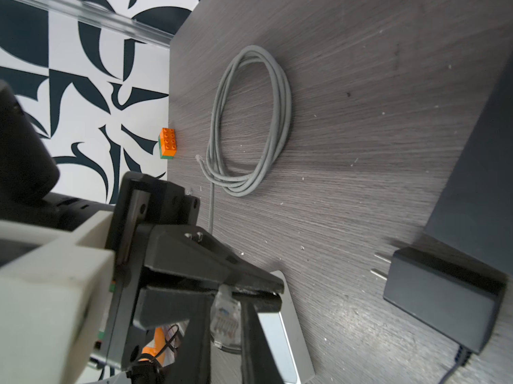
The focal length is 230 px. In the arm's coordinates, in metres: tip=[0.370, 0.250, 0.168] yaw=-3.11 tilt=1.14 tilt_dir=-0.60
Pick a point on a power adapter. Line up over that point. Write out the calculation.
Power adapter: at (445, 286)
Going straight down, the gripper lands at: (231, 312)
Error right in the image ≈ 0.030 m
Error up in the image ≈ -0.002 m
Image right, in the arm's axes = (cos(yaw), sin(yaw)) = (cos(-3.11), sin(-3.11)) = (-1.000, -0.032)
Image up, in the arm's axes = (-sin(yaw), cos(yaw)) = (0.032, -1.000)
Move = error right * image right + error up * image up = 0.030 * (-1.000, -0.032) + (-0.002) * (0.032, -1.000) = (-0.030, 0.001) m
Target = tip + move = (0.370, 0.250) + (-0.030, 0.001) = (0.340, 0.251) m
Length of the move = sqrt((-0.030)^2 + 0.001^2) = 0.030 m
Lined up to begin with (within 0.02 m)? 0.030 >= 0.02, so no
